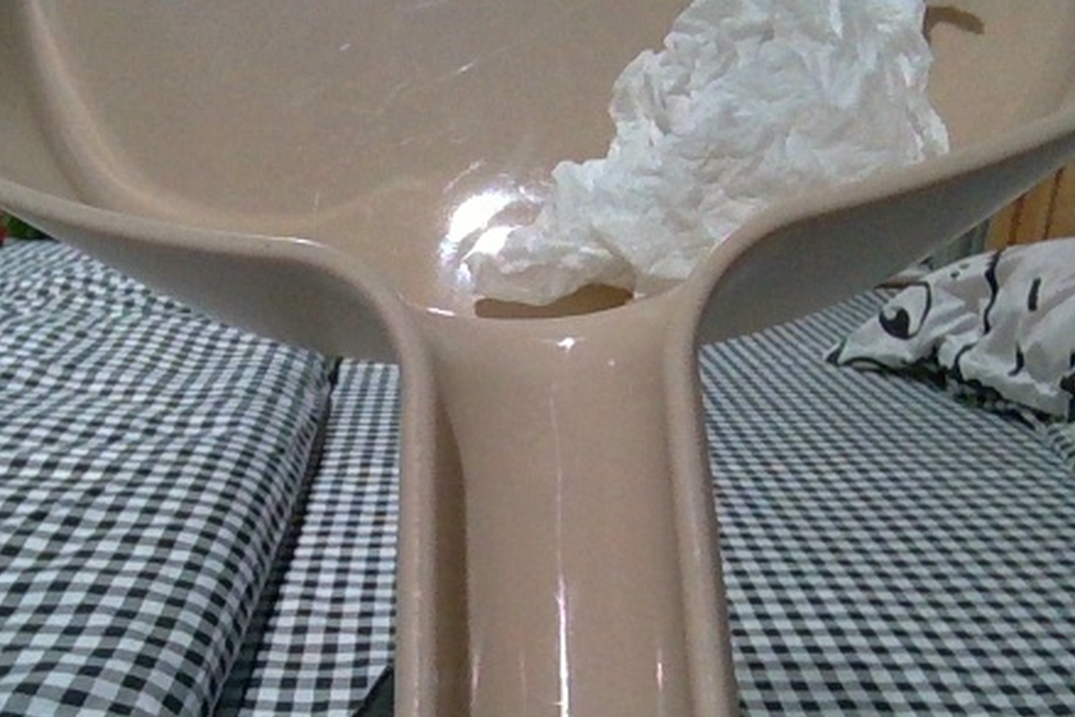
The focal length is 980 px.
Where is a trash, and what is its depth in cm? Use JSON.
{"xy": [726, 130], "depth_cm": 15.1}
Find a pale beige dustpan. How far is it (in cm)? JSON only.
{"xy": [287, 94], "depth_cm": 18.3}
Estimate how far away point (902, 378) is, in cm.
118.3
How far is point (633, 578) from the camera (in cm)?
8.9
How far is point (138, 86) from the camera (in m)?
0.186
